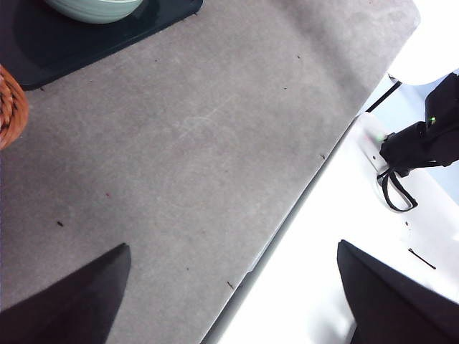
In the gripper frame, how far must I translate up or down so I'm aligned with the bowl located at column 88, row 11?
10.4cm up.
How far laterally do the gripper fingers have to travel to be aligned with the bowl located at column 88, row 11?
13.0cm left.
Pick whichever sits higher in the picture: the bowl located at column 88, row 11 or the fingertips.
The bowl located at column 88, row 11.
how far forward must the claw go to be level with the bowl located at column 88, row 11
21.5cm.
